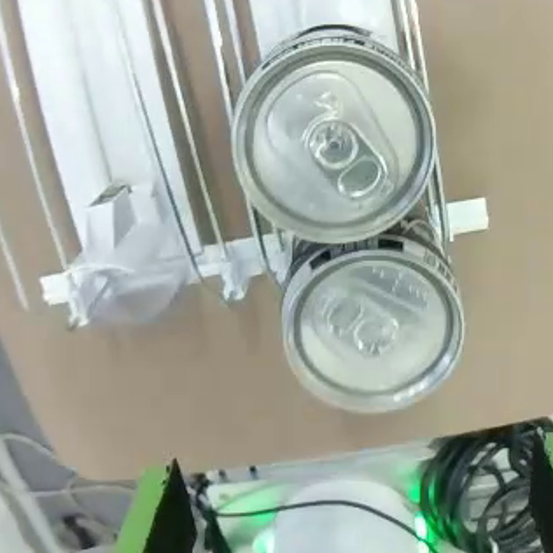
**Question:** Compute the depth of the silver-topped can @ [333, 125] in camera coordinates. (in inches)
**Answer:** 6.4 inches

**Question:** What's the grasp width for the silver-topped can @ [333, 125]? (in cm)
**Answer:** 5.5 centimeters

